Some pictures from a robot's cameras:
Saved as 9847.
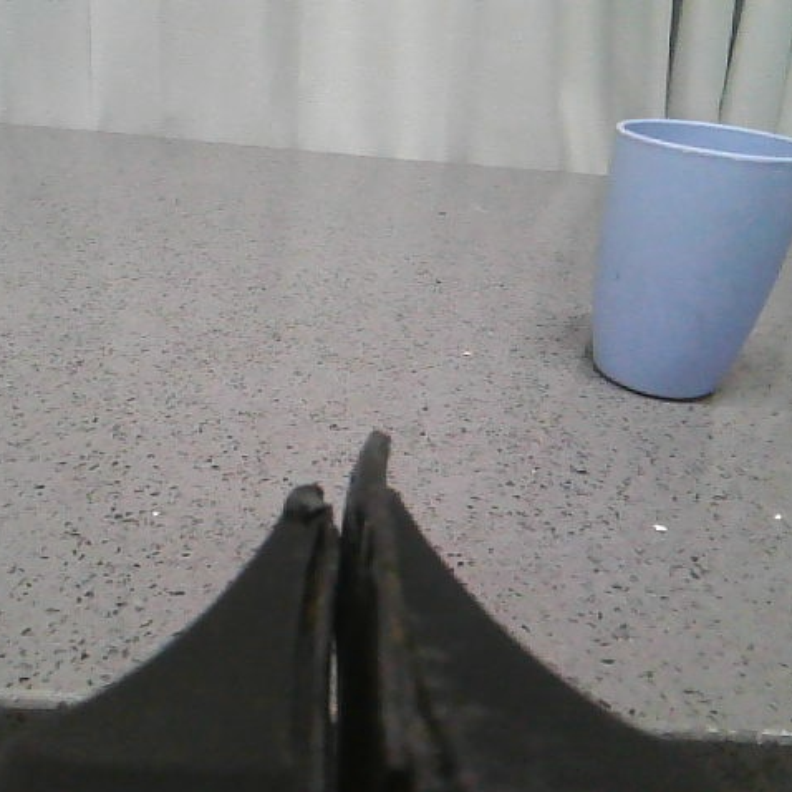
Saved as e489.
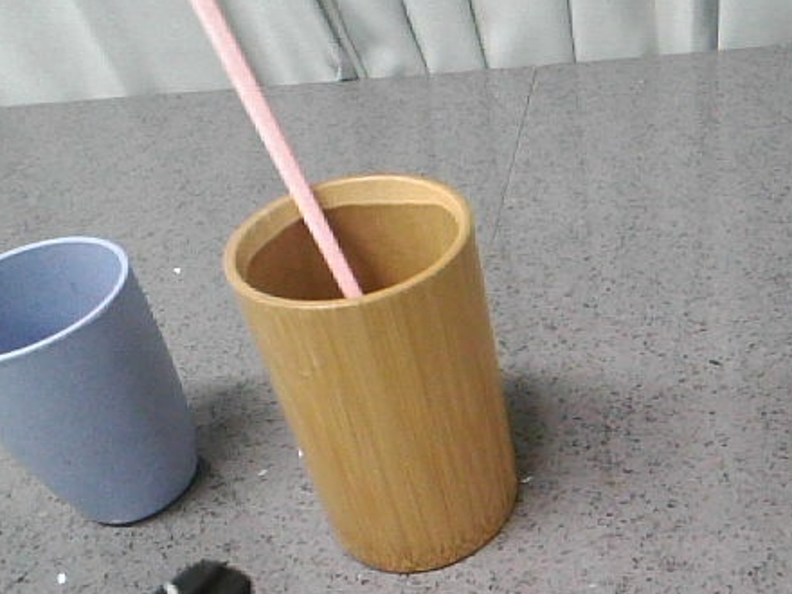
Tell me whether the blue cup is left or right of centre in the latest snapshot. Left.
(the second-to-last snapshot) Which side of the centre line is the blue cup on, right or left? Right.
